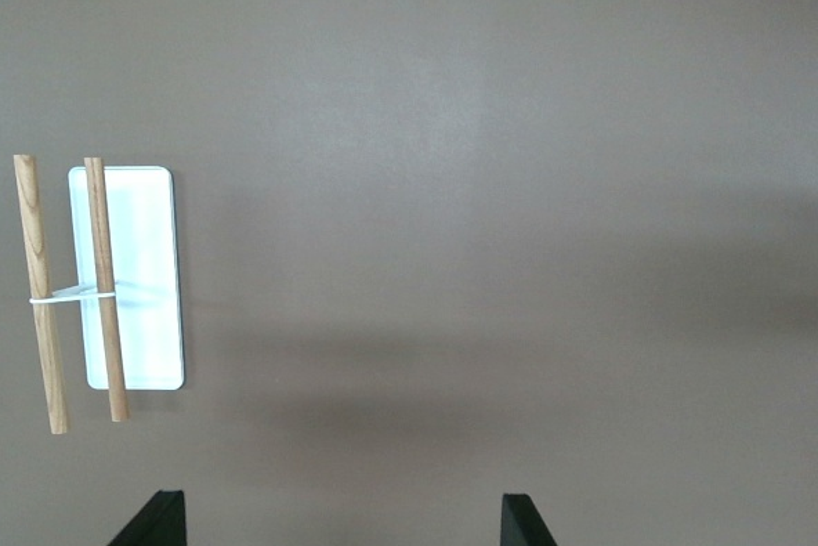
Measured left/right from the fingertips, the rack at [107, 284] sits 23.4cm to the left.
The rack at [107, 284] is at a depth of 47.6cm.
